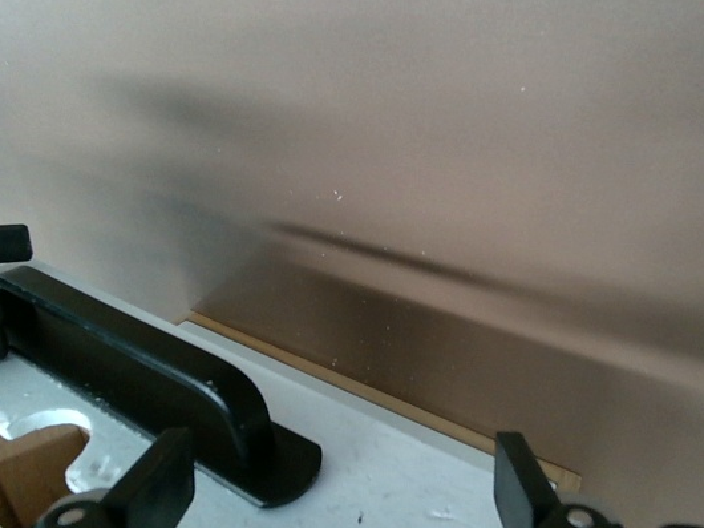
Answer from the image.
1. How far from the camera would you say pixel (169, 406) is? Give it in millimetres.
approx. 208 mm
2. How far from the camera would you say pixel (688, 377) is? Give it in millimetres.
approx. 227 mm
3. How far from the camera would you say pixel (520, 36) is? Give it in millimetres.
approx. 205 mm
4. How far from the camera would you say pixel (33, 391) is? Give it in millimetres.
approx. 234 mm
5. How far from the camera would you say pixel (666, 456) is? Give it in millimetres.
approx. 252 mm
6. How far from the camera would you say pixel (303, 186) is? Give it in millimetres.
approx. 318 mm
